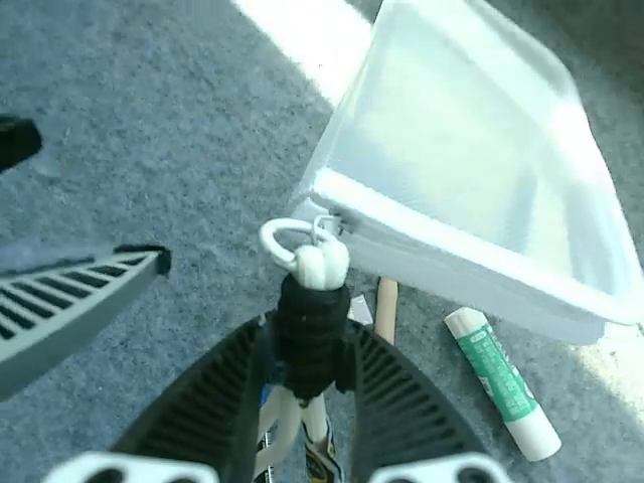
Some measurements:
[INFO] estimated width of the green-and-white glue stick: 2 cm
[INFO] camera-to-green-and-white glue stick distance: 23 cm
